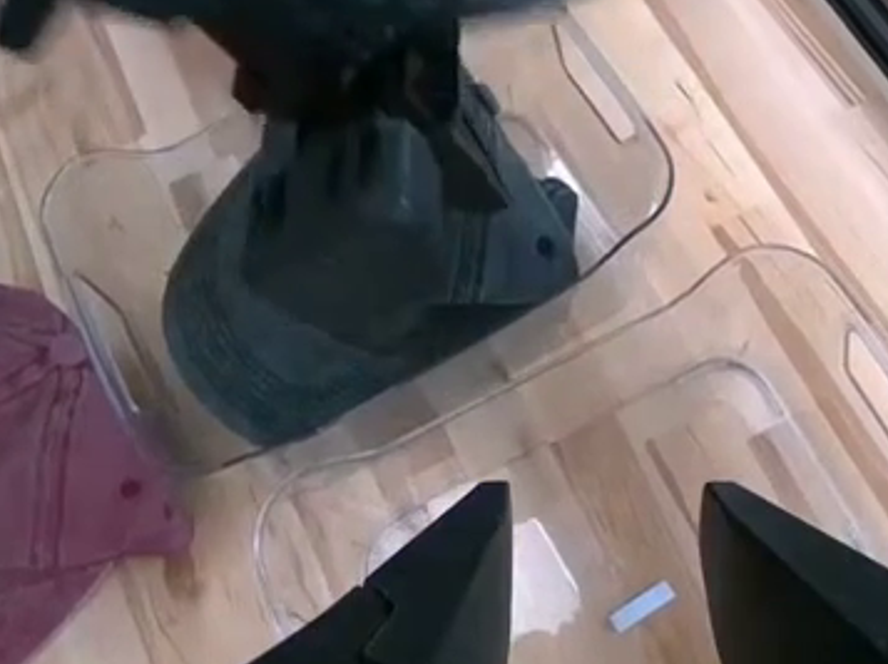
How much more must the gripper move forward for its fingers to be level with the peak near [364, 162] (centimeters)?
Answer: 12.0 cm.
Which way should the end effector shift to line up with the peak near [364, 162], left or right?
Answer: Left.
